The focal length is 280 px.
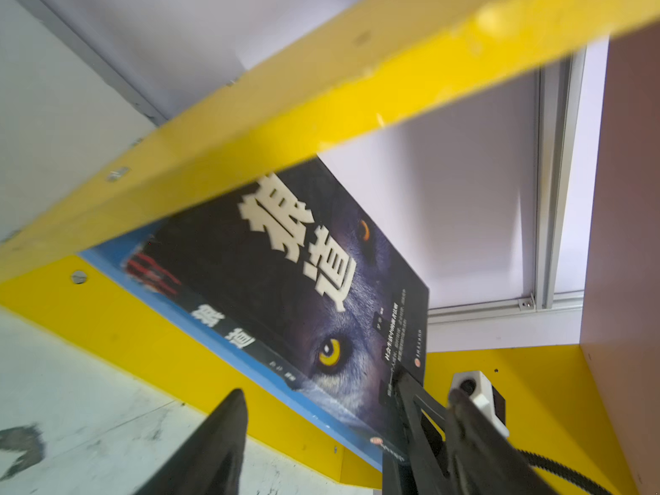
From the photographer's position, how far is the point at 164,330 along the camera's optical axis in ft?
0.927

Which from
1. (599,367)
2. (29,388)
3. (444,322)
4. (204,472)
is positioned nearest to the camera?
(204,472)

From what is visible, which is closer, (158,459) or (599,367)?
(158,459)

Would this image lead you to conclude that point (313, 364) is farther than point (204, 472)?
Yes

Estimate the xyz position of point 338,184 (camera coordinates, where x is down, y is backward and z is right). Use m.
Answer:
(-0.050, -0.241, 0.008)

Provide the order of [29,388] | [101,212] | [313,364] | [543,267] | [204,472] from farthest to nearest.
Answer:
[543,267]
[29,388]
[313,364]
[101,212]
[204,472]

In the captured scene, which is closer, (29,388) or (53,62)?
(29,388)

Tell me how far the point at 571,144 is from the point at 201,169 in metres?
0.372

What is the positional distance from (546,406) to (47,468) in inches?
21.23

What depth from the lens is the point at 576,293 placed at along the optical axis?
1.842 feet

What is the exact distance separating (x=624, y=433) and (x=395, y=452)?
0.327 m

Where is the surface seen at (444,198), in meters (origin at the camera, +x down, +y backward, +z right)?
(-0.069, -0.410, 0.169)

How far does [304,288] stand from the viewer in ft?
0.574

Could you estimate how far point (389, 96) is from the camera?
6.0 centimetres

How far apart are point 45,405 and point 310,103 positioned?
0.916 ft

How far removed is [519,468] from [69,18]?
1.446 ft

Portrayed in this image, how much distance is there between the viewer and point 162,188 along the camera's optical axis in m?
0.094

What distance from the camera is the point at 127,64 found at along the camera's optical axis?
31.4cm

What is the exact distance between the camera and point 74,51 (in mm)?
281

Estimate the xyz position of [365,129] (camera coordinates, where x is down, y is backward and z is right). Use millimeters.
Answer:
(-26, -67, 9)

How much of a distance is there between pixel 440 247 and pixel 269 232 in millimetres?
407

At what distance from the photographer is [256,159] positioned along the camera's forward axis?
0.260 ft

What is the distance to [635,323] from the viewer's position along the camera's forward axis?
0.233 meters
